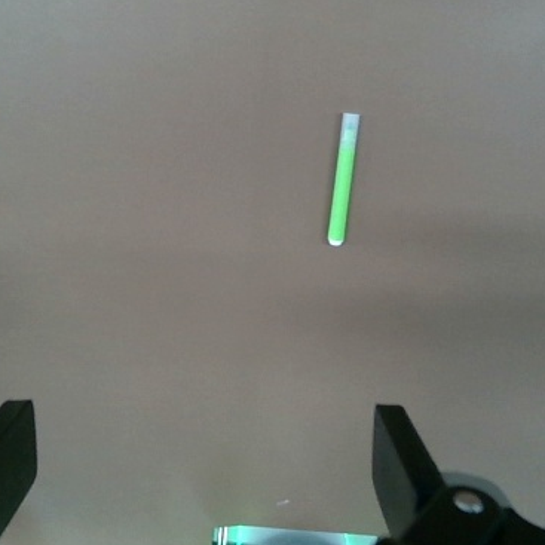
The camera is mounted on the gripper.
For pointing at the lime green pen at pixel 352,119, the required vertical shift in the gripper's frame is up.
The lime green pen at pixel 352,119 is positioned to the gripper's right.
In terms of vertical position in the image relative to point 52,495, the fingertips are further up.
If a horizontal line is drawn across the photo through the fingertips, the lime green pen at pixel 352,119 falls above it.
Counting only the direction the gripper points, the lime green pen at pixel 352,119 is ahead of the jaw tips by 0.397 metres.
